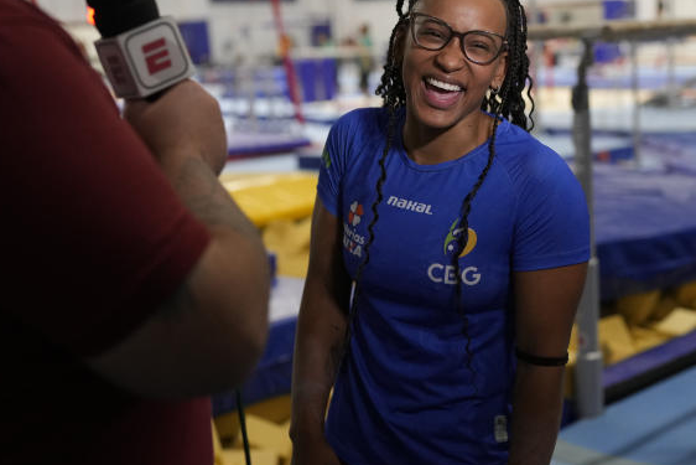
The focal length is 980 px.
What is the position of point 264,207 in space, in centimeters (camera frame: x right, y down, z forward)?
(-36, -11, 433)

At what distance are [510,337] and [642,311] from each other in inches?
111

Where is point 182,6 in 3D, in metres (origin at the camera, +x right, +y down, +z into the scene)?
(-3.65, -5.00, 22.11)

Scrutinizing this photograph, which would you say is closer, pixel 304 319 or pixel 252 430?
pixel 304 319

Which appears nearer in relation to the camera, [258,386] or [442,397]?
[442,397]

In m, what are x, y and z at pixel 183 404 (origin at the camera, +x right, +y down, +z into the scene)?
(-0.15, 0.15, 0.90)

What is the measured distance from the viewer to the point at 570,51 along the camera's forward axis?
58.1ft

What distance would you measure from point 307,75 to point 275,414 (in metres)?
10.5

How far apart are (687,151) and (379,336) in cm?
735

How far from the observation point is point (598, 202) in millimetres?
4760

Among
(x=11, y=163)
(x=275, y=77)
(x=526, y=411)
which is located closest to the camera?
(x=11, y=163)

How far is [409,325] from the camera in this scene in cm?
141

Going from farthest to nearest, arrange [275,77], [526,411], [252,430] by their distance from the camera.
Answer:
[275,77], [252,430], [526,411]

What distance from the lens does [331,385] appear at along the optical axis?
153 cm

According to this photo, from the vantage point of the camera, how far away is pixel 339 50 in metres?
10.8

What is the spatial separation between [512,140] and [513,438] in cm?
43

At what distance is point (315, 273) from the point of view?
1.53 m

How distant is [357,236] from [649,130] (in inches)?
340

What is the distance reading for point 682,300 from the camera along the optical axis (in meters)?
4.27

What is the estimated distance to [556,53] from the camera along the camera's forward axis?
1636 centimetres

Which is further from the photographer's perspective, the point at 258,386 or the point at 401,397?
the point at 258,386

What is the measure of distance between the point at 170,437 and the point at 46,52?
0.36m

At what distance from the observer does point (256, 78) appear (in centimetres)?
1402
